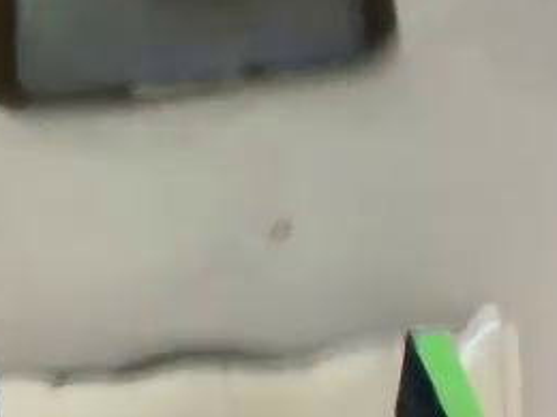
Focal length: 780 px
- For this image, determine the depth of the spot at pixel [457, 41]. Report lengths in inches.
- approximately 20.0 inches
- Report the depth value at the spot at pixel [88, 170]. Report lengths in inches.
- approximately 20.0 inches
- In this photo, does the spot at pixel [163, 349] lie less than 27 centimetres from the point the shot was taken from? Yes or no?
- no
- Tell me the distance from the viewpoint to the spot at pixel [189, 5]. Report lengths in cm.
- approximately 52.2 centimetres
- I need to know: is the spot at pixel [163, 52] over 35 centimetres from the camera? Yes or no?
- yes
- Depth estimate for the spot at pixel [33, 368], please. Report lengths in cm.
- approximately 48.5 centimetres
